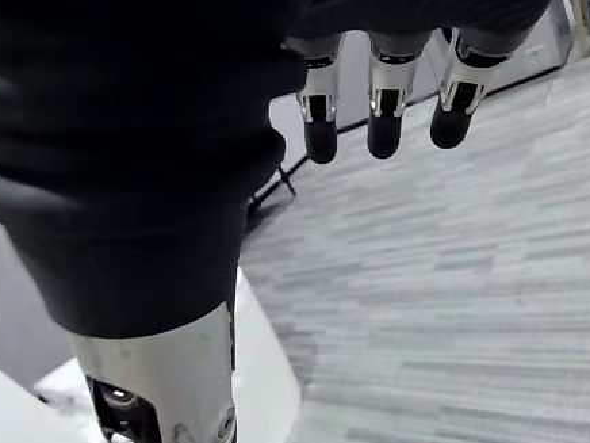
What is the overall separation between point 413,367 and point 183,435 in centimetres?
114.2

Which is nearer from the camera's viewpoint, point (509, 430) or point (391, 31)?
point (391, 31)

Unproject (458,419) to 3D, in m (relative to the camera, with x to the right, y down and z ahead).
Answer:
(0.371, 0.451, 0.869)

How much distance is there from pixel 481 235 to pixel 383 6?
1566 mm

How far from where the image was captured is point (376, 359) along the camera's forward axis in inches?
48.06

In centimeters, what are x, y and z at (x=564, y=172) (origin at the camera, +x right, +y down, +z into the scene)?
(104.8, -19.1, 150.8)

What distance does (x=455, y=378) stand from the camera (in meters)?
0.978

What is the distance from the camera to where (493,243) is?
1394mm

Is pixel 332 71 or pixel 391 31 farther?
pixel 332 71

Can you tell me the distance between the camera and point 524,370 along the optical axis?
879 mm

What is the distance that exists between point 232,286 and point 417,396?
1077mm

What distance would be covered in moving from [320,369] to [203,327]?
1.370m

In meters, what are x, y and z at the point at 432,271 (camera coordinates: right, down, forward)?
(0.511, 0.187, 1.468)

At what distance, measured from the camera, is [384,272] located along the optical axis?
1.662 meters

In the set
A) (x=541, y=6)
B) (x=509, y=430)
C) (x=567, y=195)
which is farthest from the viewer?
(x=567, y=195)

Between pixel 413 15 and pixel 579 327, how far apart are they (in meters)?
1.077

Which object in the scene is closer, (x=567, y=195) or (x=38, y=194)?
(x=38, y=194)

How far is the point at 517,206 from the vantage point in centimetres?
150.7

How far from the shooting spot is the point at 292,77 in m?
0.064

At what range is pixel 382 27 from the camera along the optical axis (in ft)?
0.272

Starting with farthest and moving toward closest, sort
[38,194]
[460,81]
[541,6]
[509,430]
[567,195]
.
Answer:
[567,195] → [509,430] → [460,81] → [541,6] → [38,194]

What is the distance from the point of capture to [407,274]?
60.86 inches

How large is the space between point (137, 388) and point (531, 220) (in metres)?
1.571
